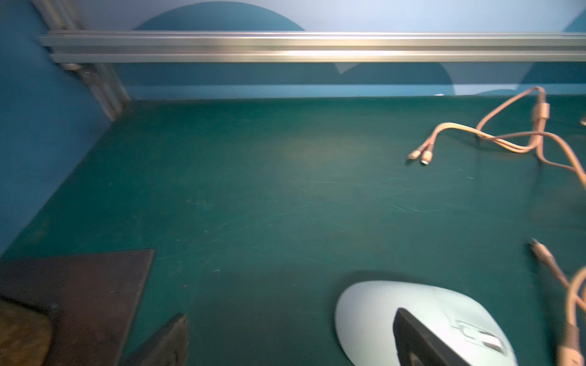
Q1. How far in the gripper's pointing direction does the smooth domed pale-blue mouse lie beyond the fingertips?
A1. 29 mm

Q2. Camera view: the smooth domed pale-blue mouse left or right of the gripper?
A2. right

